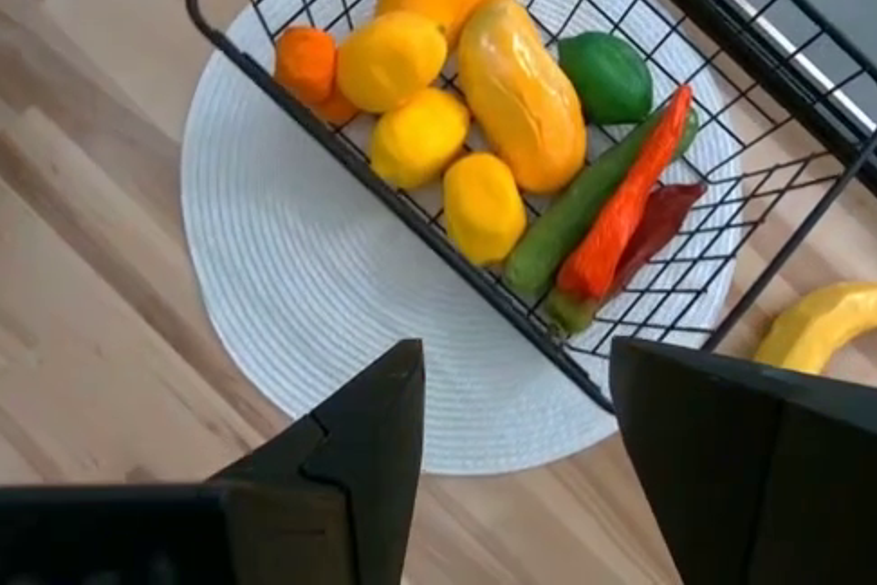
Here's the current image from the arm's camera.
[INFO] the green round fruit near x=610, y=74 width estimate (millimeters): 46
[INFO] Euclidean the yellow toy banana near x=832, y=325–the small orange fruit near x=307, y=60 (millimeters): 355
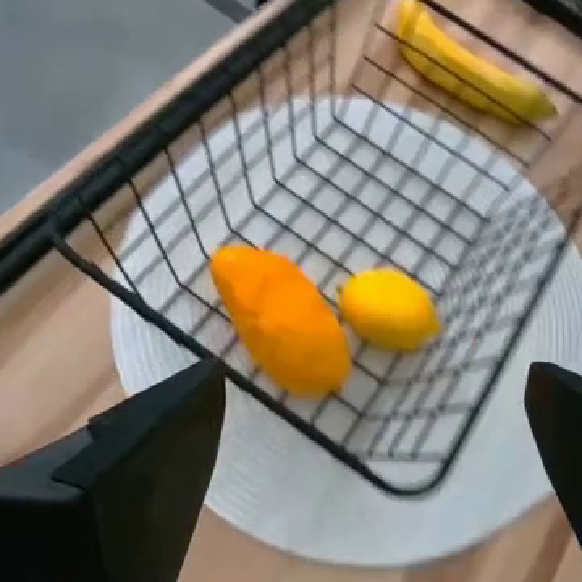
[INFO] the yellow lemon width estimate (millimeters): 54
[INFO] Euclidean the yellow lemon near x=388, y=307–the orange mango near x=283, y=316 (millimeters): 70
